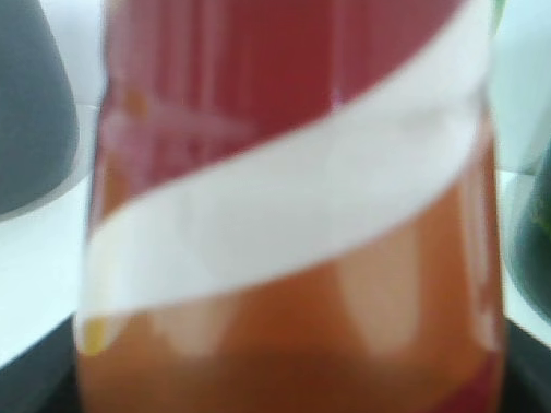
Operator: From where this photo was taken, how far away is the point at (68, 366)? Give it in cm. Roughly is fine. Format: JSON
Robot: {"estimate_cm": 9}
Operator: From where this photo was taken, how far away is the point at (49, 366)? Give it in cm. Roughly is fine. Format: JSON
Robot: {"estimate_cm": 8}
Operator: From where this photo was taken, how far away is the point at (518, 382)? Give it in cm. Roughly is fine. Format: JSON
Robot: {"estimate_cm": 8}
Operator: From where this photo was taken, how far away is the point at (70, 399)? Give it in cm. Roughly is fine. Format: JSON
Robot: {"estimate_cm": 9}
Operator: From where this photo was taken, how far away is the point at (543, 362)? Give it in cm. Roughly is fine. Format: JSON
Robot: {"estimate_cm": 8}
